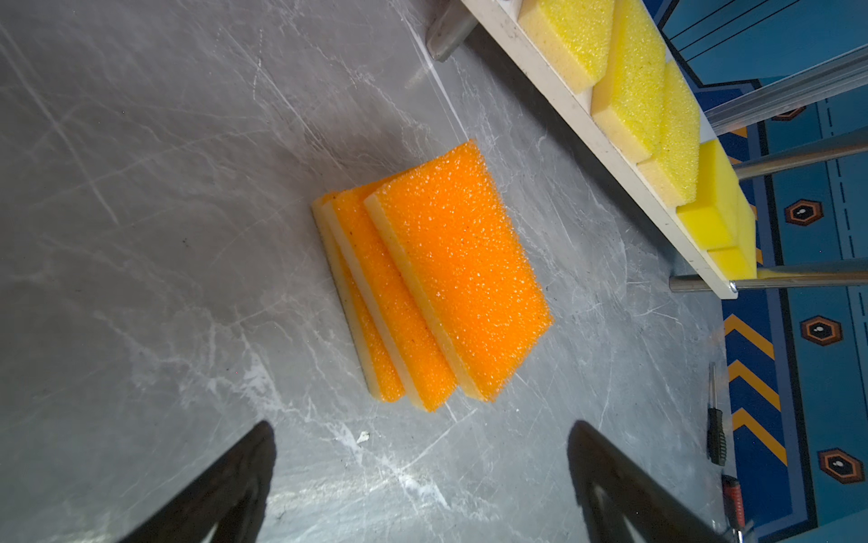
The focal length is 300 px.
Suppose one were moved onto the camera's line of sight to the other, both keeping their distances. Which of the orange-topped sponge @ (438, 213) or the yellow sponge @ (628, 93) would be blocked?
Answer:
the yellow sponge
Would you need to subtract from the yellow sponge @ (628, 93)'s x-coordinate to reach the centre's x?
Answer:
yes
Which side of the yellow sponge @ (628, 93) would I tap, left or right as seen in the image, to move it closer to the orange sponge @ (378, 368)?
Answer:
right
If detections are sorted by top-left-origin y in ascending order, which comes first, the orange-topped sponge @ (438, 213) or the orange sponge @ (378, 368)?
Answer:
the orange-topped sponge
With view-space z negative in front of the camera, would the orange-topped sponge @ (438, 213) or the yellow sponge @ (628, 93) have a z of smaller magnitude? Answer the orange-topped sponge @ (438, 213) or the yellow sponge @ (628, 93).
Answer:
the orange-topped sponge
